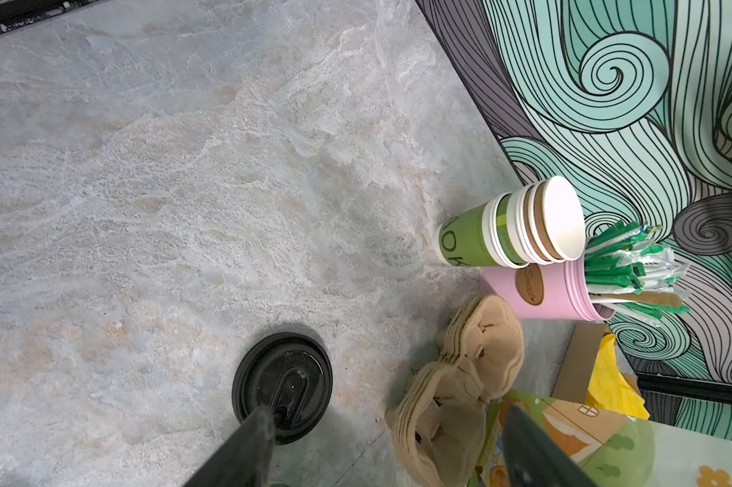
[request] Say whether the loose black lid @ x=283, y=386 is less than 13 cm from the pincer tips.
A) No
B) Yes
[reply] A
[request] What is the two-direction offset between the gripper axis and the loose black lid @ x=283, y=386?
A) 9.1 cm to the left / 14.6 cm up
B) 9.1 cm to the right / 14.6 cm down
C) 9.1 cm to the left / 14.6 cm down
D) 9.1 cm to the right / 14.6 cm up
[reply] C
